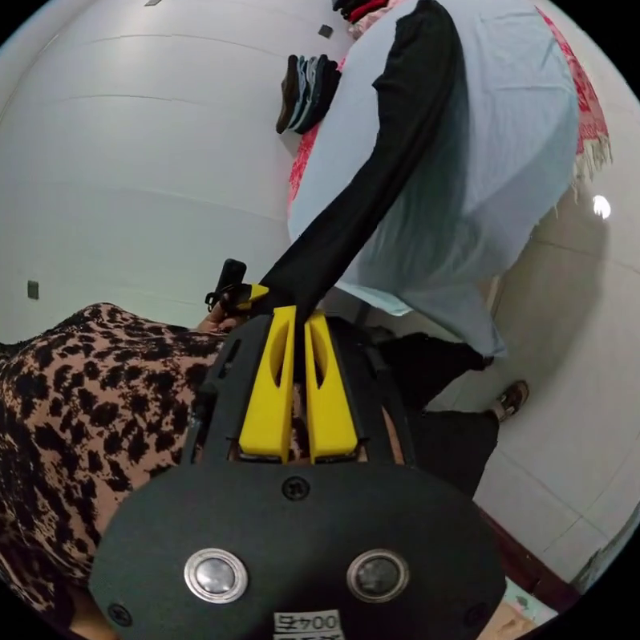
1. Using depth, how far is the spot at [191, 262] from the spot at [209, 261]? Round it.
about 11 cm
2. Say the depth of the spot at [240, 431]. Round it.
about 6 cm
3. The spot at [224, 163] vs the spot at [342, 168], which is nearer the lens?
the spot at [342, 168]
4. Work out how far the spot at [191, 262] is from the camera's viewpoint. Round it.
about 114 cm
